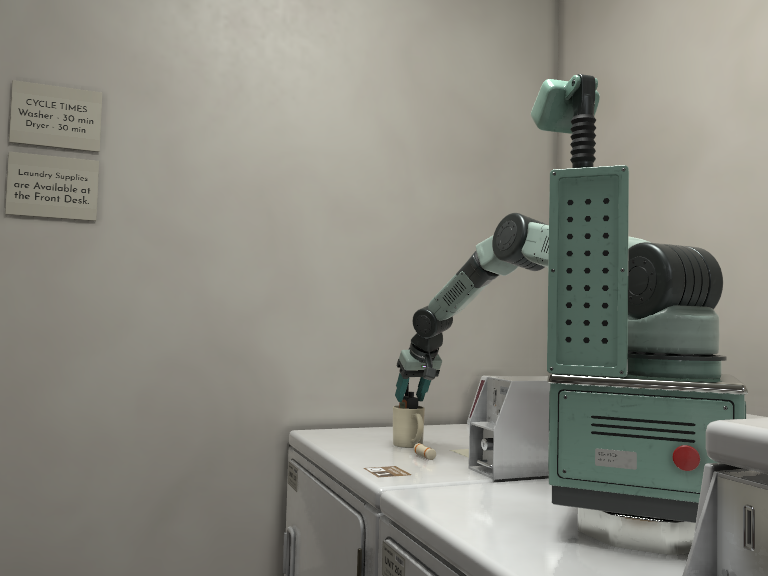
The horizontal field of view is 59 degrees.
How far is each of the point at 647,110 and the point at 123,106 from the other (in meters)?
1.419

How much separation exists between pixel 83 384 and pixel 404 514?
98.3cm

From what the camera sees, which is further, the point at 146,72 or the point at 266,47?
the point at 266,47

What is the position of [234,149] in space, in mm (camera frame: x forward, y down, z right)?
(1855, -382, -412)

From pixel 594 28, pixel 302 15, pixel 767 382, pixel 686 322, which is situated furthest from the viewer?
pixel 594 28

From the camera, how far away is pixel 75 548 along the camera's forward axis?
1672 millimetres

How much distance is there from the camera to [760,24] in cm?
155.4

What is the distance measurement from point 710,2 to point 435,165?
84.1cm

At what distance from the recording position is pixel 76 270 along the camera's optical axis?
1.695 meters

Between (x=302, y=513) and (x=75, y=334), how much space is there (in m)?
0.725

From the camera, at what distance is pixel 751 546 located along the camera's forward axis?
57.6cm

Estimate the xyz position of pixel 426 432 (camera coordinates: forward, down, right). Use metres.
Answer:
(1.886, 0.405, 0.119)

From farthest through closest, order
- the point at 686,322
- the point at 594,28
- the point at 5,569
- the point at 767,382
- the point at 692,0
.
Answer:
the point at 594,28, the point at 692,0, the point at 5,569, the point at 767,382, the point at 686,322

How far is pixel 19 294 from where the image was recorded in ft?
5.399

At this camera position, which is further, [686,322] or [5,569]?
[5,569]

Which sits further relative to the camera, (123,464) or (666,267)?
(123,464)

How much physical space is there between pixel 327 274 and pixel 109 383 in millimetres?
648

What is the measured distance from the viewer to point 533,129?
7.305 ft

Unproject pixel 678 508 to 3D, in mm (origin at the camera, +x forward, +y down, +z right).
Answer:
(910, 298, 398)

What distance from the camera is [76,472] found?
1.679 m

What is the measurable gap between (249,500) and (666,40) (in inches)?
66.45

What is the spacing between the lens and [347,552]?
135.6 centimetres

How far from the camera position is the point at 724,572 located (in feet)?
1.964
